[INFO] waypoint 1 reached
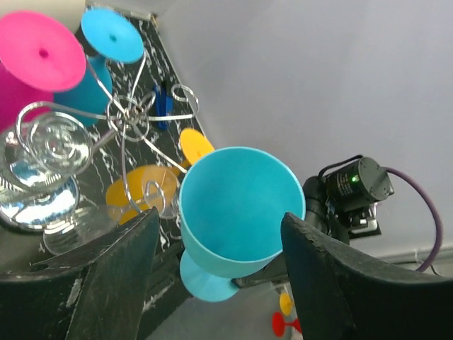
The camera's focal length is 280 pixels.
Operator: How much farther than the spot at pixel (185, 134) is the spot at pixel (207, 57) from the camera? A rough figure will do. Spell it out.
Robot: Fifty-nine centimetres
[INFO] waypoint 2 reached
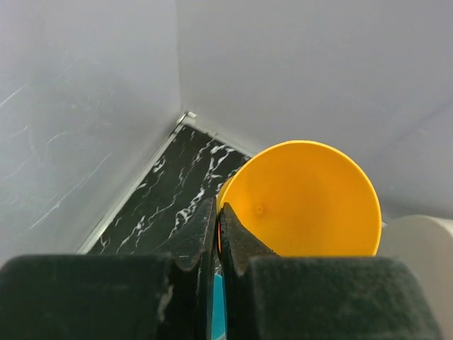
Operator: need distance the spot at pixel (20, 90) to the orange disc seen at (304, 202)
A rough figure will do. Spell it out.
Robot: Twenty-eight centimetres
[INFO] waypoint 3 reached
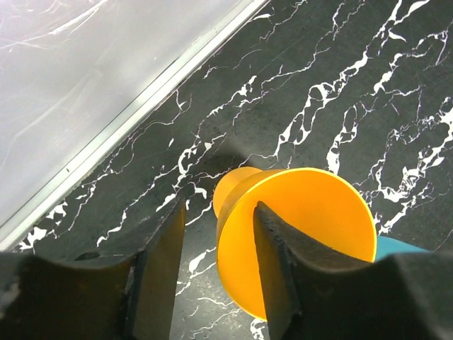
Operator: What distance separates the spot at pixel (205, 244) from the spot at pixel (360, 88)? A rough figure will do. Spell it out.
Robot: Twenty-five centimetres
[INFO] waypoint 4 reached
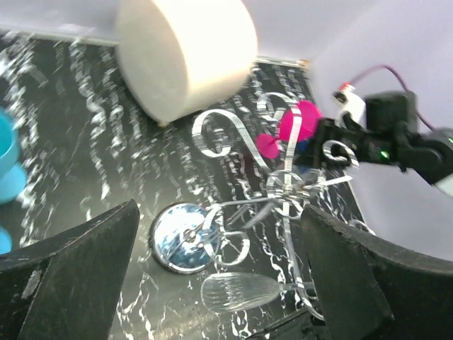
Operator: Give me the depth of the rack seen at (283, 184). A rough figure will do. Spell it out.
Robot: Thirty-one centimetres
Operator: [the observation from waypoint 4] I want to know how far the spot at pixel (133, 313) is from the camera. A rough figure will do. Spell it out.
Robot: Forty-eight centimetres
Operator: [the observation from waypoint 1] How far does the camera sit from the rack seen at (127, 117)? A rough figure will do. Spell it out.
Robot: Thirty-two centimetres
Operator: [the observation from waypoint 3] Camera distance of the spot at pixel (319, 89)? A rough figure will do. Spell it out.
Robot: Thirty-one centimetres
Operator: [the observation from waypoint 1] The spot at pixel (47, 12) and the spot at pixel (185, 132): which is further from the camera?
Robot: The spot at pixel (47, 12)
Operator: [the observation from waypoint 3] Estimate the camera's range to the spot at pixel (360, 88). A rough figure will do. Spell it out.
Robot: Thirty-one centimetres
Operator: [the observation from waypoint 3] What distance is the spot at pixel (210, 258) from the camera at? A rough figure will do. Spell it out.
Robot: Thirty-one centimetres
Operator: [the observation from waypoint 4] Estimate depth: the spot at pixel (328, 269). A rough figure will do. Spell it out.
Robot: Eleven centimetres
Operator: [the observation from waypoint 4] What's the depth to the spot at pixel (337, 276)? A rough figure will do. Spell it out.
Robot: Ten centimetres
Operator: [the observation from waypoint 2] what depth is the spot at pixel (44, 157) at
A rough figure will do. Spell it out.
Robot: Thirty-four centimetres
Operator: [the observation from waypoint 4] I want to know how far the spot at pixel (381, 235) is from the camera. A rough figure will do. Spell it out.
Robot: Eighty-four centimetres
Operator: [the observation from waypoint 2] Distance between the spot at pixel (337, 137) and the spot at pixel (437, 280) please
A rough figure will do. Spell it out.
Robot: Twenty-five centimetres
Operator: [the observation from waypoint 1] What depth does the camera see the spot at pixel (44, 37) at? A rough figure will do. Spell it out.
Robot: Twenty-six centimetres
